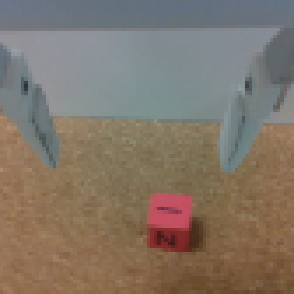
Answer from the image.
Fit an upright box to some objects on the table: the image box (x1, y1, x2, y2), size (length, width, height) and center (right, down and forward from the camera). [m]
red cube: [147, 192, 192, 252]; [0.036, 0.036, 0.036]; [0.021, 0.067, 0.321] m

